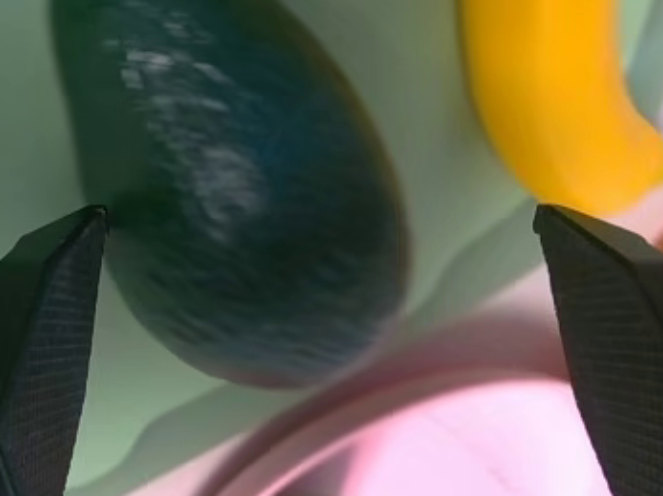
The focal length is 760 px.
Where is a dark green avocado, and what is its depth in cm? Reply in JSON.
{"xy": [234, 159], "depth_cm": 12.9}
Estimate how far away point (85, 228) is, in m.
0.12
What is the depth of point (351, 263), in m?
0.14
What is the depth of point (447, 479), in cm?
25.9
